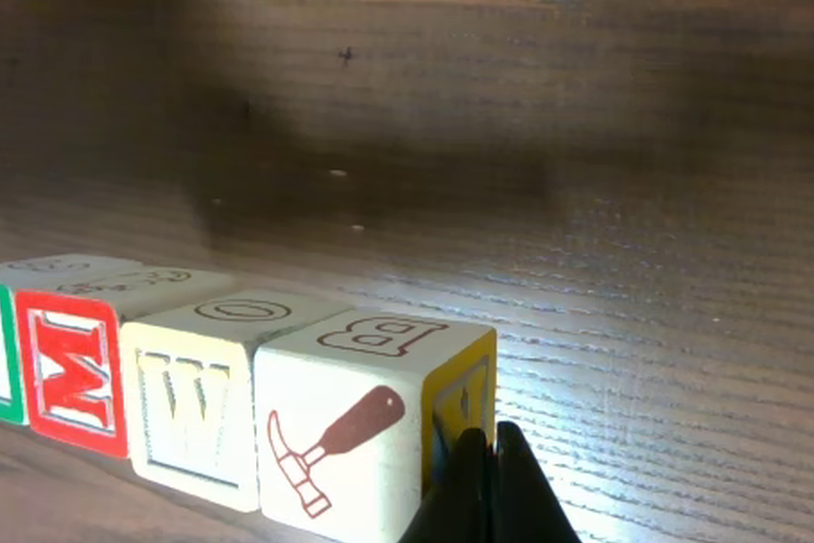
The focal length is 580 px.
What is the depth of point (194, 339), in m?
0.095
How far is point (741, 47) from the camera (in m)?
0.149
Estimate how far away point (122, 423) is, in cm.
10.6
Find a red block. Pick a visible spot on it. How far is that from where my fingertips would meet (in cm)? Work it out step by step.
Where the fingertips would meet: at (472, 474), depth ≈ 9.5 cm
Red block: at (67, 325), depth ≈ 11.0 cm
Ahead = object depth − fingertip depth = 11.0 − 9.5 = 1.5 cm
Right of the fingertips ≈ -7.7 cm
Down from the fingertips ≈ -2.3 cm
Total distance = √(ahead² + right² + down²) = √(1.5² + (-7.7)² + (-2.3)²) = 8.2 cm
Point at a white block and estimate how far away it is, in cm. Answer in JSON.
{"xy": [368, 377], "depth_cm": 8.5}
